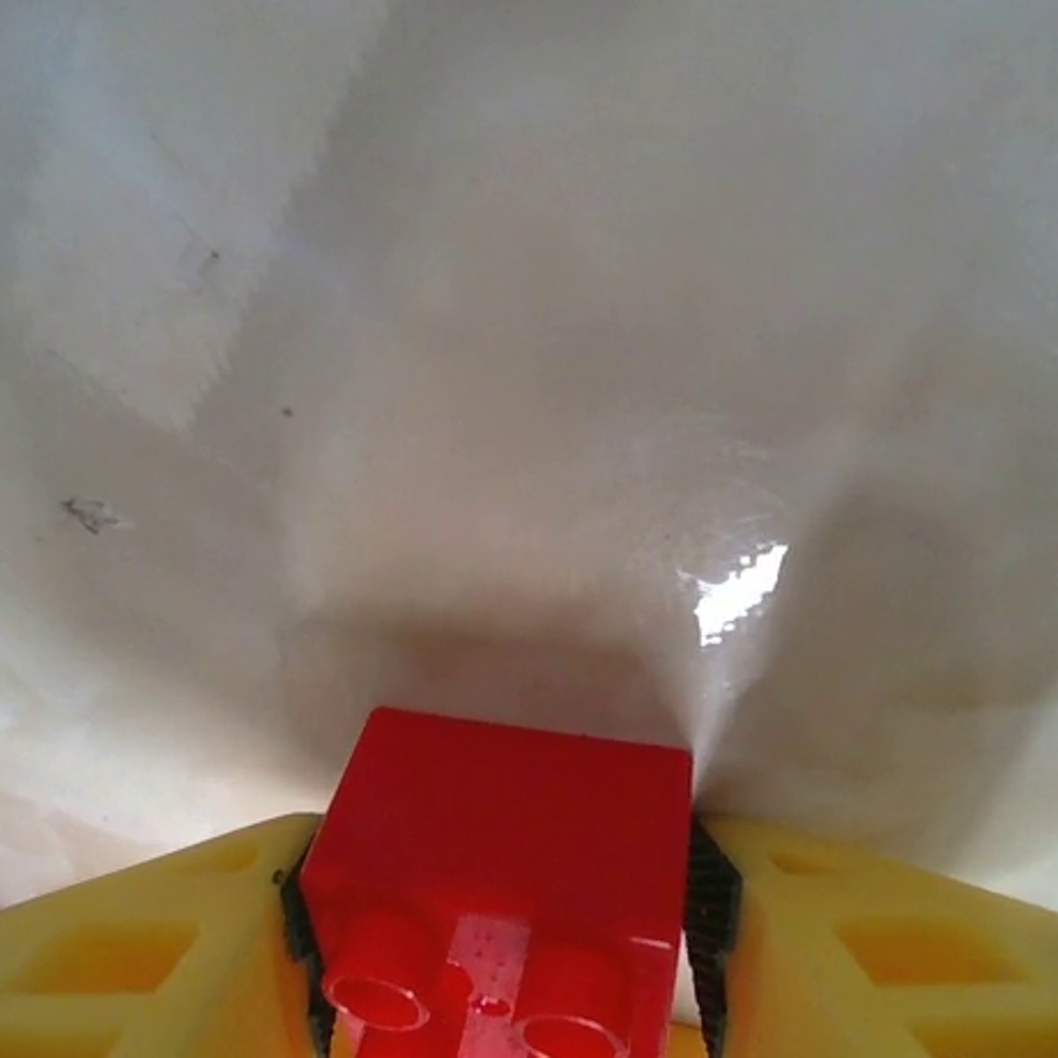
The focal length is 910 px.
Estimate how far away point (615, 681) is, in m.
0.080
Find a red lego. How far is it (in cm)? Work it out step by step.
Location: (495, 872)
Opposite edges: (302, 877), (682, 908)
Apparent size = √((682 - 302)² + (908 - 877)²) = 381 px
Actual size ≈ 3.1 cm
Distance from the camera = focal length × actual size / apparent size = 910 × 3.1 / 381 = 7.4 cm
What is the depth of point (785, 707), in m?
0.077
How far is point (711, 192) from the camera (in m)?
0.054
